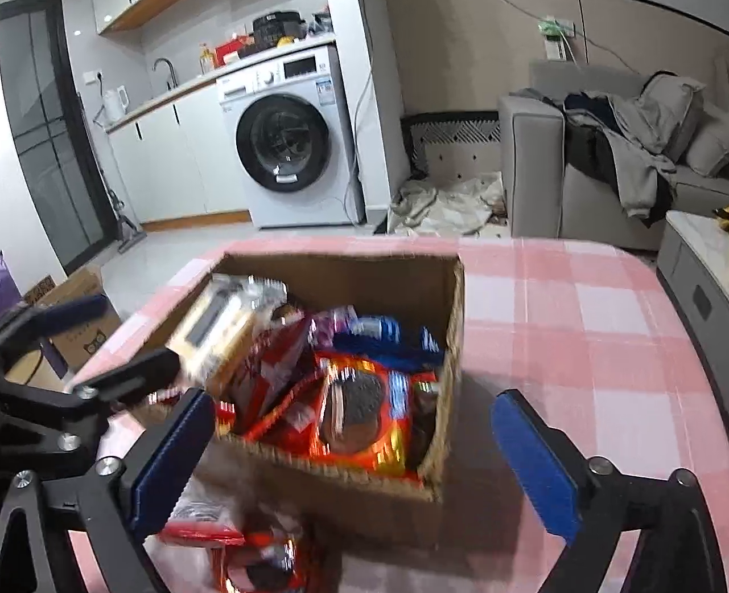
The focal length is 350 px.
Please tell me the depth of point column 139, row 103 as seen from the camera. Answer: 2.44m.
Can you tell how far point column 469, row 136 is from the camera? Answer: 2.20m.
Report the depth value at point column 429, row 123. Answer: 2.23m.
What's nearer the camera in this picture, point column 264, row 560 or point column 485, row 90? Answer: Point column 264, row 560.
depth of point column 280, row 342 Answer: 0.25m.
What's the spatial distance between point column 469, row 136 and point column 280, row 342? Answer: 2.41m.
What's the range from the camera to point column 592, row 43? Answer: 1.43m.
